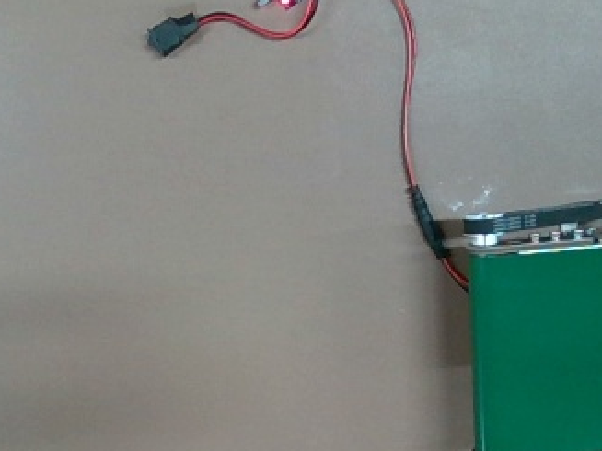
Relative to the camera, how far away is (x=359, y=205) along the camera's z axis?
562mm

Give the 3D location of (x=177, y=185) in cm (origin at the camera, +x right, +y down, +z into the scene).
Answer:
(-9.7, -3.1, 55.4)

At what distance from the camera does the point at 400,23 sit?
1.808ft

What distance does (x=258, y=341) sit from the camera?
22.39 inches

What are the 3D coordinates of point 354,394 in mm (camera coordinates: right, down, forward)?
(42, 138, 577)

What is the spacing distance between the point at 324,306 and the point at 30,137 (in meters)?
0.27

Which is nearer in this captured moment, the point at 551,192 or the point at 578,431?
the point at 578,431

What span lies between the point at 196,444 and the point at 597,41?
435 millimetres

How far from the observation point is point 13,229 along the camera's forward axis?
55.1 cm

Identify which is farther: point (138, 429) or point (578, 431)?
point (138, 429)

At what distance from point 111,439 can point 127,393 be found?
44 millimetres

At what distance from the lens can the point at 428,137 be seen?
1.837ft

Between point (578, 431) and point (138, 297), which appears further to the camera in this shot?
point (138, 297)

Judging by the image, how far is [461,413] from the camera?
58.2cm

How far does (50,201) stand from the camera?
1.805 feet

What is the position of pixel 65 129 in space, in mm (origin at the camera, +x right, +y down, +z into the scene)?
(-183, -74, 546)

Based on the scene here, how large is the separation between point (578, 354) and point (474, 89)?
20.6cm

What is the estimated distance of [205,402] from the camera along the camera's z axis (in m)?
0.57

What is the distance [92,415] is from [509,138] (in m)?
0.39

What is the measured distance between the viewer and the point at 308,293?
56.7 cm

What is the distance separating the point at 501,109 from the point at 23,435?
46.3cm
